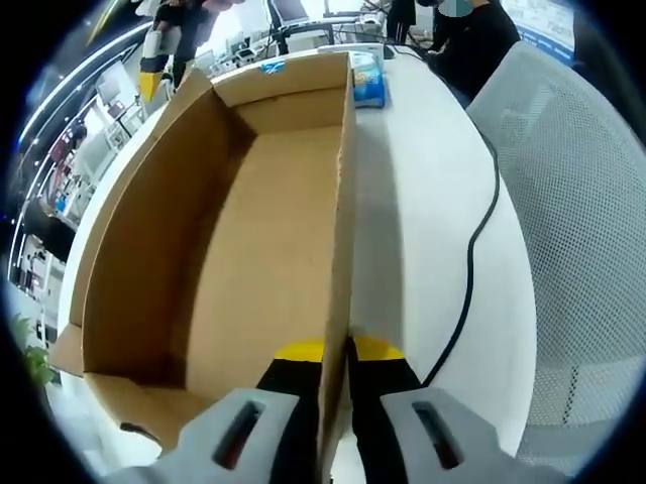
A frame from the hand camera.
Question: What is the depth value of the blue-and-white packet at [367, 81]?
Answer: 19 cm

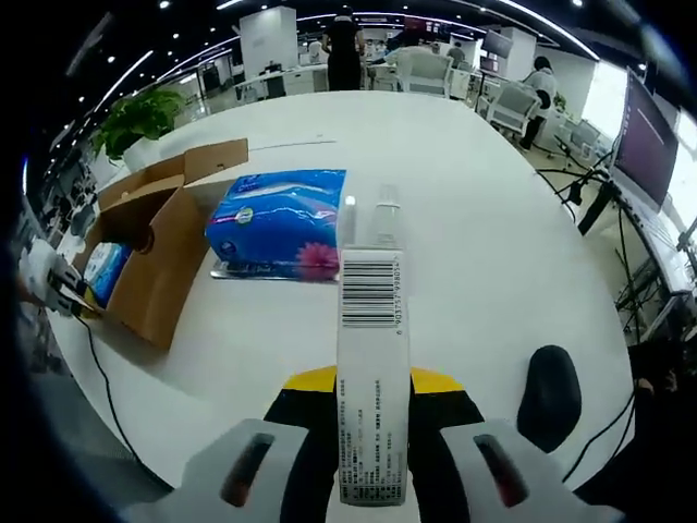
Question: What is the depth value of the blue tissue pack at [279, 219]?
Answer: 18 cm

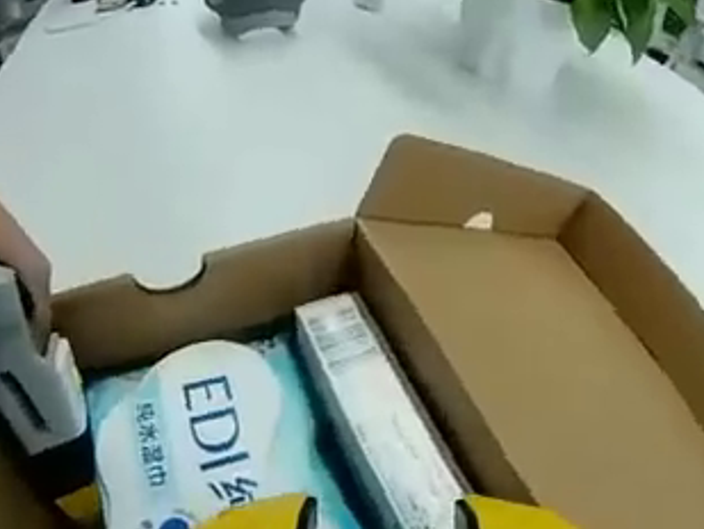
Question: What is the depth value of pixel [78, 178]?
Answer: 34 cm

